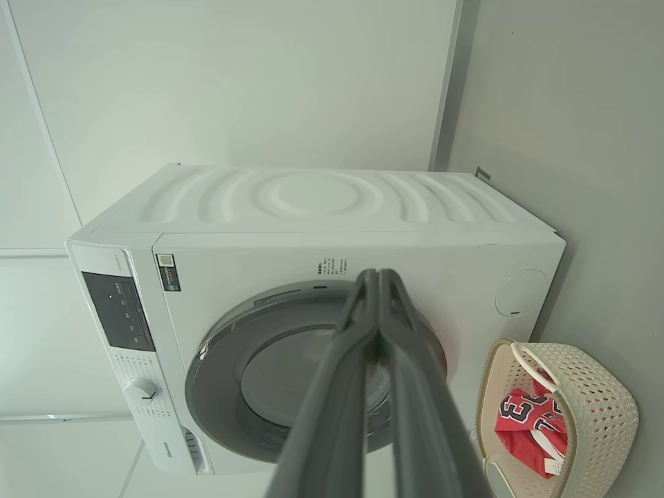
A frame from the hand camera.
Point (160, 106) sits 30.4 inches from the camera.
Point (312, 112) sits 31.2 inches from the camera.
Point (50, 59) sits 28.7 inches from the camera.
